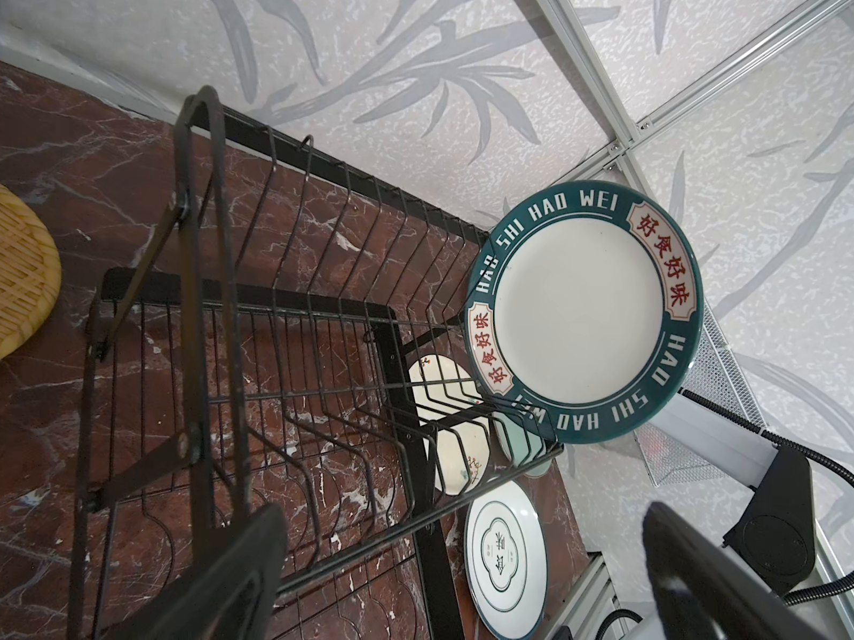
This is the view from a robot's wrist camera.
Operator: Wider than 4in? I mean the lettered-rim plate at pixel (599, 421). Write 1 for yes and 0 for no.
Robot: 1
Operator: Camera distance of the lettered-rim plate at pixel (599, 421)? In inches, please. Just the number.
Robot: 11.0
